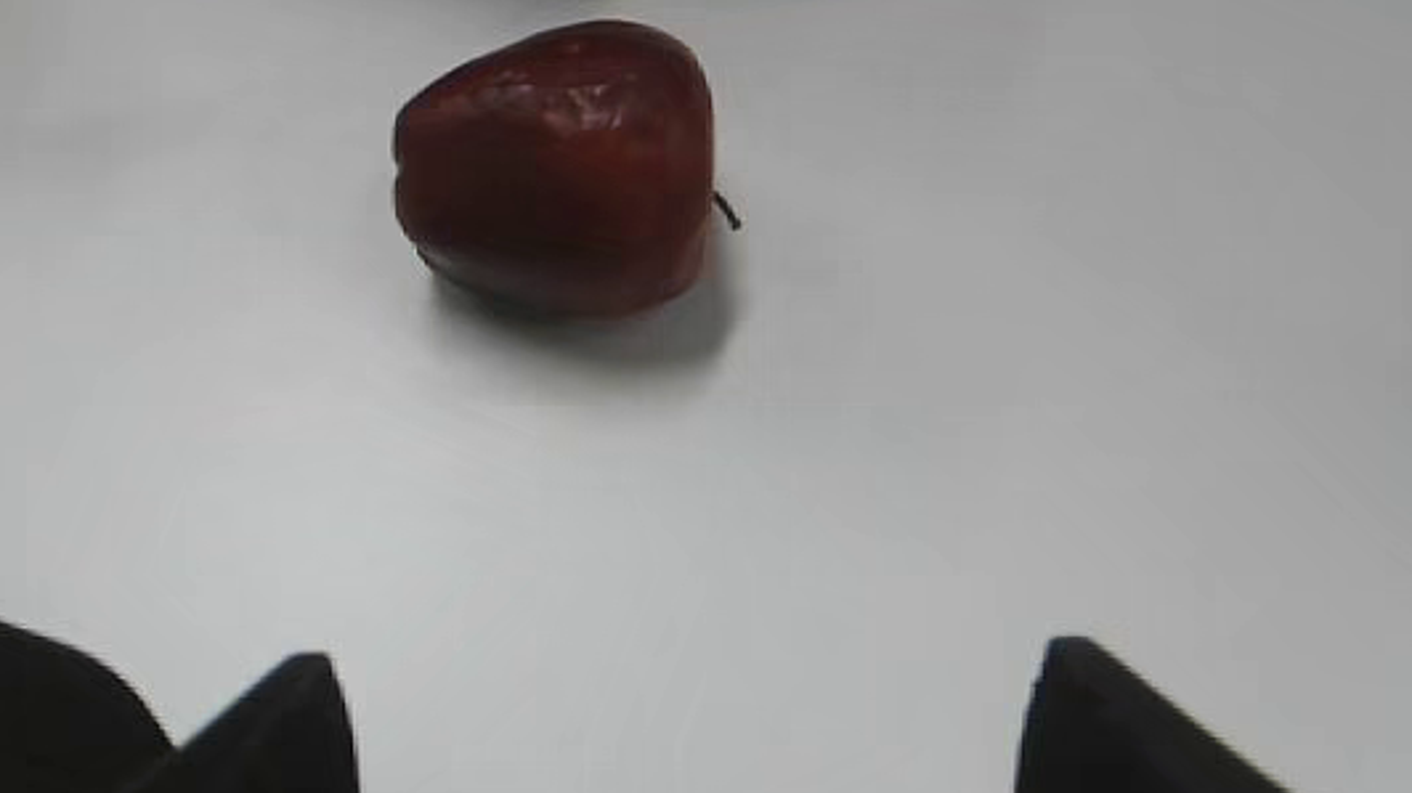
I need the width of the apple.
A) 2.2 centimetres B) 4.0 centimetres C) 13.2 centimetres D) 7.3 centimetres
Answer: D)
